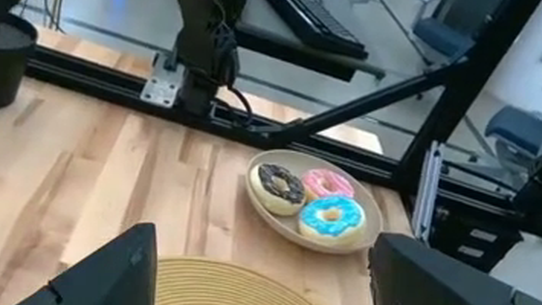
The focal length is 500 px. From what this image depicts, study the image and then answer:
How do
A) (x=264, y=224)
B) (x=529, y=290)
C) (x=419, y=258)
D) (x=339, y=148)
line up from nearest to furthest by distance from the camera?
(x=419, y=258) → (x=264, y=224) → (x=339, y=148) → (x=529, y=290)

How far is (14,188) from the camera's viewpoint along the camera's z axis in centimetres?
52.3

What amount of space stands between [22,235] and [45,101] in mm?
264

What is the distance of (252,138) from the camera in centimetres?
77.7

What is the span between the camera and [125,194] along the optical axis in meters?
0.583

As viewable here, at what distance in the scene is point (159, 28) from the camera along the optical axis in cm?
334.3

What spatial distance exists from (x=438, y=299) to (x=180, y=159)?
2.043 feet

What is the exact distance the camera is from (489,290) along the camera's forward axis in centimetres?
7.8

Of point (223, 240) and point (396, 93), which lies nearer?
point (223, 240)

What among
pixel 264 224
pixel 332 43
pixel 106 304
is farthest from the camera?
pixel 332 43

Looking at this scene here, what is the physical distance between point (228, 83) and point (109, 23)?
105.78 inches

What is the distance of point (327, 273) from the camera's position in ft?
1.990

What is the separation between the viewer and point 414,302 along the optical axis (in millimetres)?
89

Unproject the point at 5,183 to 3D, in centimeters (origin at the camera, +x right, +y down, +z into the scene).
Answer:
(-29.5, 3.5, 52.2)

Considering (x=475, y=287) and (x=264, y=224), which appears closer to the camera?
(x=475, y=287)

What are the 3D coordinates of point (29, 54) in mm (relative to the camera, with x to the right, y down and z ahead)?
(-312, -127, 613)

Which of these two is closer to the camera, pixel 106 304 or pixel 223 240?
pixel 106 304

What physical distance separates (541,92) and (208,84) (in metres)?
2.801

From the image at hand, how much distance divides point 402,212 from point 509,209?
0.711ft

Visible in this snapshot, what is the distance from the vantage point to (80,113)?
2.240 feet

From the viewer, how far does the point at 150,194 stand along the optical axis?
60.0cm

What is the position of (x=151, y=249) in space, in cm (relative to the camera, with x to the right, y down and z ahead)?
(-2.4, 1.9, 9.6)
